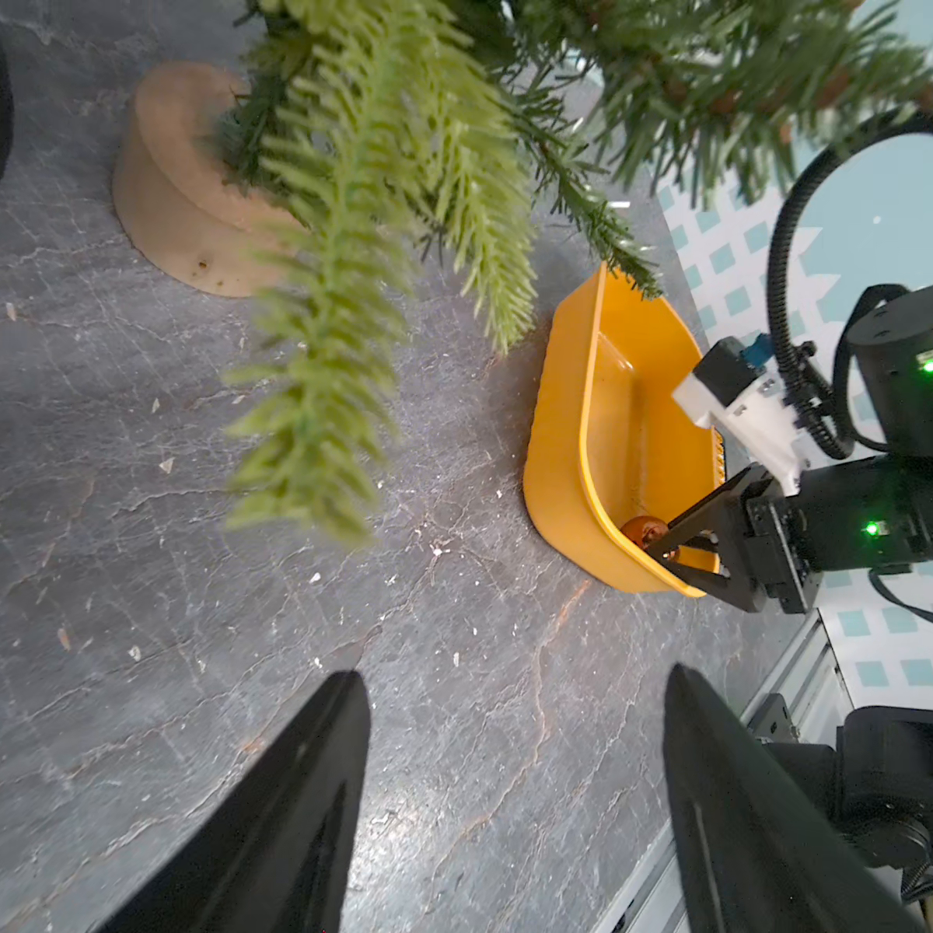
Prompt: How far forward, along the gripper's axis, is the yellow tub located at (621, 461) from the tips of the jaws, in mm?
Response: 352 millimeters

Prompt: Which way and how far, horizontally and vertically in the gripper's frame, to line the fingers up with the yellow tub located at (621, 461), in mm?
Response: Right 105 millimeters, then down 129 millimeters

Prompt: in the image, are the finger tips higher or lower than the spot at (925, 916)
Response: Higher

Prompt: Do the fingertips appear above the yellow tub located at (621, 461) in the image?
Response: No

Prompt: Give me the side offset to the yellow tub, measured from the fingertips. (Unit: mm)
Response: Right 105 millimeters

